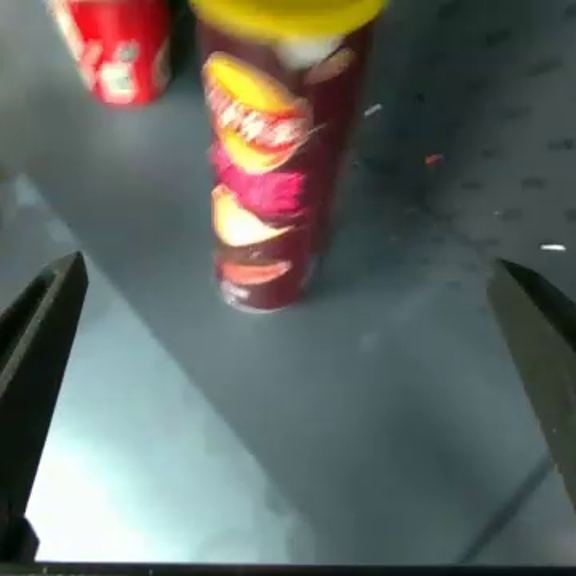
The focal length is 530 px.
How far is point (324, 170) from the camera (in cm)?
23.4
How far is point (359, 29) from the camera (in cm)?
17.3
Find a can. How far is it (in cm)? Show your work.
Position in the image: (116, 31)
Opposite edges: (71, 52), (168, 52)
Apparent size = 168 − 71 = 97 px
Real size ≈ 7.4 cm
Depth = focal length × real size / apparent size = 530 × 7.4 / 97 = 40.4 cm
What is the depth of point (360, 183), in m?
0.387
